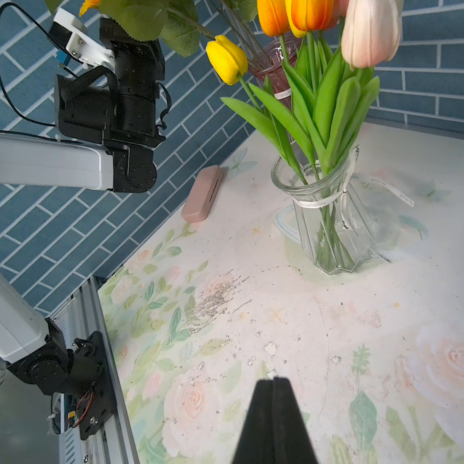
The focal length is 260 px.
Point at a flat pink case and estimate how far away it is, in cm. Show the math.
Pixel: (202, 193)
Opposite edges: (190, 222), (216, 165)
Span in the image = √((216 − 190)² + (222 − 165)²) = 63 px
True span ≈ 16.2 cm
Distance = focal length × true span / span in the image = 260 × 16.2 / 63 = 66.9 cm
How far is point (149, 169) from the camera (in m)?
0.397
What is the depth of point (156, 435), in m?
0.406
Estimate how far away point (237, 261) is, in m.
0.524
